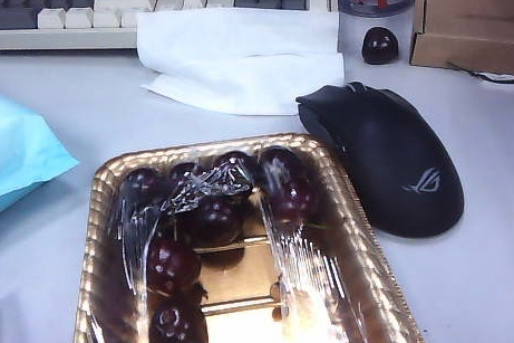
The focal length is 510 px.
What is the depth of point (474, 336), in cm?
22.3
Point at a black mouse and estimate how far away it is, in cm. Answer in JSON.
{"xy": [399, 165], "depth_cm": 26.2}
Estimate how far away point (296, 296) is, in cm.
23.4
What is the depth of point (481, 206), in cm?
28.4
